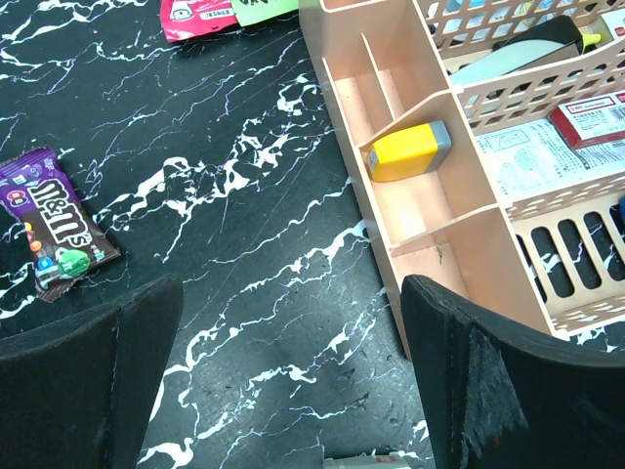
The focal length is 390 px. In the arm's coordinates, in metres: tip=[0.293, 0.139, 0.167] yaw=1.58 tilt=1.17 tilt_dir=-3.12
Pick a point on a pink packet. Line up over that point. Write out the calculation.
Pink packet: pixel (186, 19)
Spot straight below the gripper: (300, 317)
Error right in the picture ≈ -0.106 m
Error up in the picture ≈ 0.262 m
Picture right, in the arm's axes = (cos(yaw), sin(yaw)) = (cos(1.58), sin(1.58)) = (-0.009, 1.000)
Picture up, in the arm's axes = (-sin(yaw), cos(yaw)) = (-1.000, -0.009)
Move = error right × picture right + error up × picture up = -0.106 × (-0.009, 1.000) + 0.262 × (-1.000, -0.009) = (-0.261, -0.108) m
New position = tip + move = (0.293, 0.139) + (-0.261, -0.108) = (0.032, 0.031) m
Distance to move = √((-0.261)² + (-0.108)²) = 0.282 m
Lined up already (within 0.02 m)? 0.282 ≥ 0.02, so no
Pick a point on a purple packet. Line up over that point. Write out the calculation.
Purple packet: pixel (68, 243)
Spot straight below the gripper: (300, 317)
Error right in the picture ≈ -0.171 m
Error up in the picture ≈ 0.050 m
Picture right, in the arm's axes = (cos(yaw), sin(yaw)) = (cos(1.58), sin(1.58)) = (-0.009, 1.000)
Picture up, in the arm's axes = (-sin(yaw), cos(yaw)) = (-1.000, -0.009)
Move = error right × picture right + error up × picture up = -0.171 × (-0.009, 1.000) + 0.050 × (-1.000, -0.009) = (-0.048, -0.171) m
New position = tip + move = (0.293, 0.139) + (-0.048, -0.171) = (0.245, -0.032) m
Distance to move = √((-0.048)² + (-0.171)²) = 0.178 m
Lined up already (within 0.02 m)? 0.178 ≥ 0.02, so no
